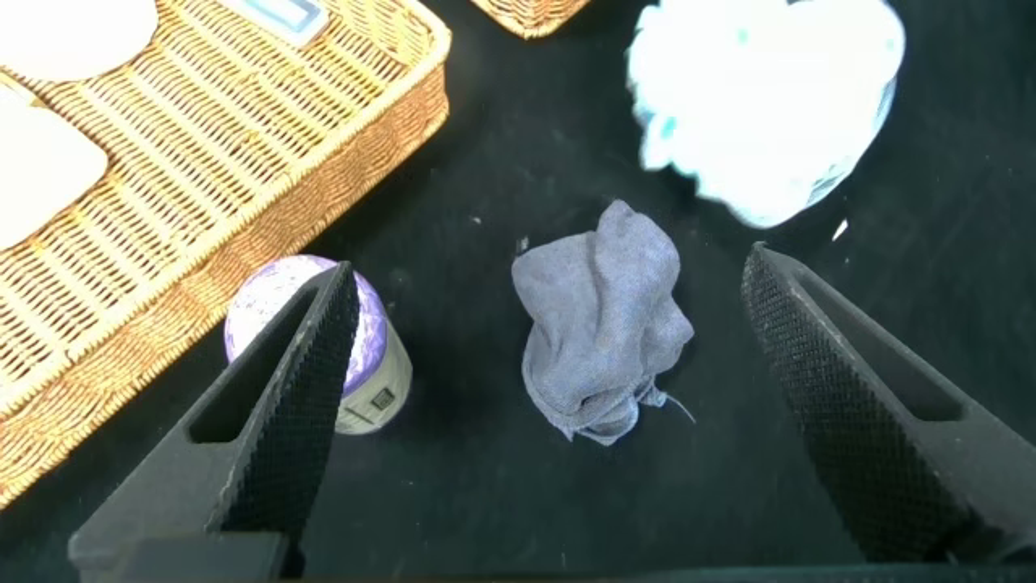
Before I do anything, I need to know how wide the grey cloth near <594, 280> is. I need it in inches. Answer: 3.4 in.
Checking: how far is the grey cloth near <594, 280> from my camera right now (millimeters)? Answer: 286 mm.
